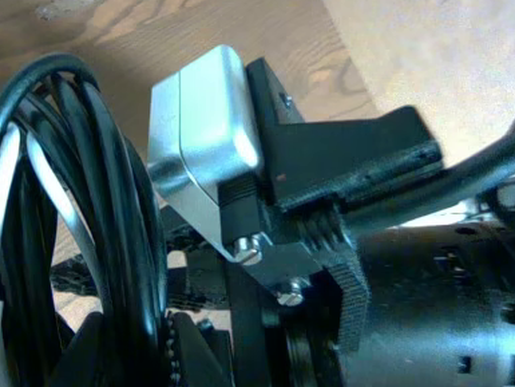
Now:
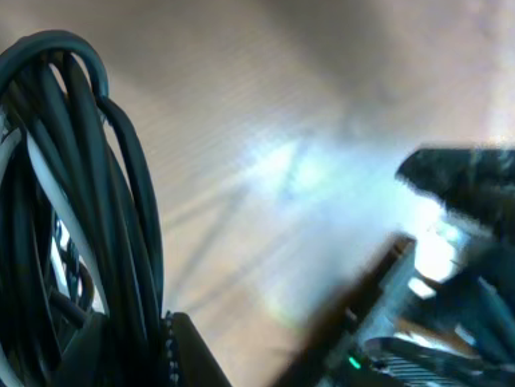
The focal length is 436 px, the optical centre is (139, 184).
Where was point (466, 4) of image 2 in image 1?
[311, 79]
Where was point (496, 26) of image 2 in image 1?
[360, 83]
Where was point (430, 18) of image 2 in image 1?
hidden
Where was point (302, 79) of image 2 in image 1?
hidden
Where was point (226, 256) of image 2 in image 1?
hidden
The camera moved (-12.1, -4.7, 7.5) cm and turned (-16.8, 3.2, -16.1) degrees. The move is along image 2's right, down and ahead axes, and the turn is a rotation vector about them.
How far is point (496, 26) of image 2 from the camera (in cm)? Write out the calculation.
Same point in image 1: (360, 83)
Lens distortion: too large to triangulate
Depth by eye ≈ 64.2 cm
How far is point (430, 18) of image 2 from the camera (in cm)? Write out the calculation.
Same point in image 1: hidden, so can't triangulate
Depth by eye ≈ 47.0 cm
